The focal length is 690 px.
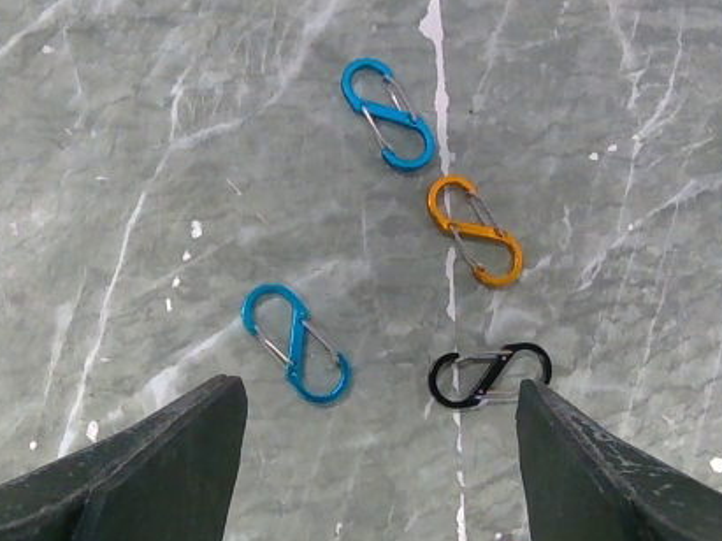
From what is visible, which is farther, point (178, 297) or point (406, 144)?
point (406, 144)

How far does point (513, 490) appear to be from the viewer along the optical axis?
26.7cm

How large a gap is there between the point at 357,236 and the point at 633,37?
166 mm

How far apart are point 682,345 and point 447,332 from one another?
0.11 meters

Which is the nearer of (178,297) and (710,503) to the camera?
(710,503)

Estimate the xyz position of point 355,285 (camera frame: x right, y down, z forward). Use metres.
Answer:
(-0.002, 0.006, 0.275)

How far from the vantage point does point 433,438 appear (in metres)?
0.27

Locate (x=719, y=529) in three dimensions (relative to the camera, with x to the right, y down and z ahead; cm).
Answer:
(3.7, 2.7, 6.7)

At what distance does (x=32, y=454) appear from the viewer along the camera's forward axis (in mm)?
244

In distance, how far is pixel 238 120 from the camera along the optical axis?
0.28 meters

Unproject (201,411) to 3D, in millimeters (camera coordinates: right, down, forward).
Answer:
(-28, 25, 122)

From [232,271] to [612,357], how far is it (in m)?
0.16

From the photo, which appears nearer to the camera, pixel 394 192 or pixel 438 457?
pixel 438 457

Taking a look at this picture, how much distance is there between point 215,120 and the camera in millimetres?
280

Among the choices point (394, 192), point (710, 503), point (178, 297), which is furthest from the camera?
point (394, 192)

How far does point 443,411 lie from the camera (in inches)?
10.60

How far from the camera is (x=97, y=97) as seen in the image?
0.28 m

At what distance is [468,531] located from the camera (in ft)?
0.85

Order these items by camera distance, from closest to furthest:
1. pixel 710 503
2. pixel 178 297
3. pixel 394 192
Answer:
pixel 710 503, pixel 178 297, pixel 394 192

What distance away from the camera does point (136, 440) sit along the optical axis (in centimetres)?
10.5

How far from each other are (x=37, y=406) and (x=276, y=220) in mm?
109

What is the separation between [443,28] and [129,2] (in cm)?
12.9

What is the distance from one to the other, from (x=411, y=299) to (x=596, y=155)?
0.357ft
